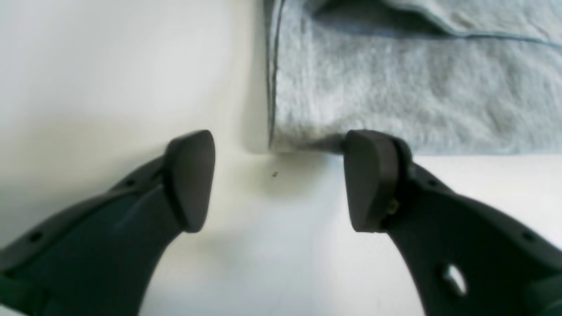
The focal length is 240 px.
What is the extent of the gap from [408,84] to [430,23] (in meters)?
0.036

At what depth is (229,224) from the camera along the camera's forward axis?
0.122 meters

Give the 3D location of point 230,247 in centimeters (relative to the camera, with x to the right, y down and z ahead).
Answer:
(-2.8, 4.4, 12.0)

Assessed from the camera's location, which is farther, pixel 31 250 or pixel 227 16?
pixel 227 16

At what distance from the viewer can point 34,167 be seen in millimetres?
132

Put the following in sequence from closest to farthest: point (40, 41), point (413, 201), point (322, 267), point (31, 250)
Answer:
point (31, 250), point (413, 201), point (322, 267), point (40, 41)

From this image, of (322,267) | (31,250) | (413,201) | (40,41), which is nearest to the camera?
(31,250)

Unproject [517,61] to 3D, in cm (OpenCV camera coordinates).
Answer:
(12.9, -5.5, 13.0)

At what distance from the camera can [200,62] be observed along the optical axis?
14.0 centimetres

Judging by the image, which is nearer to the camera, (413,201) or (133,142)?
(413,201)

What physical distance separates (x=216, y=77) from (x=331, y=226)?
103 mm

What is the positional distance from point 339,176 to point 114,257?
0.097 m

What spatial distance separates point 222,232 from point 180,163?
55 millimetres

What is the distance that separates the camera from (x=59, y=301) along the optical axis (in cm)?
4.8

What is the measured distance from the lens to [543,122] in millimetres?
124

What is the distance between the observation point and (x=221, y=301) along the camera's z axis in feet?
0.381

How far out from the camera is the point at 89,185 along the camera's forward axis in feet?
0.420

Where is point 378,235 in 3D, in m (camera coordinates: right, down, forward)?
(0.046, 0.037, 0.119)

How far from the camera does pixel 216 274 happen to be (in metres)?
0.118

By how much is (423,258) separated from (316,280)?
0.059 m

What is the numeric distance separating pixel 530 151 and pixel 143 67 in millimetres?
219

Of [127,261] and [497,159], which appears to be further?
[497,159]

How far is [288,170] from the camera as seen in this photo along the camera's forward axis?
12.6cm
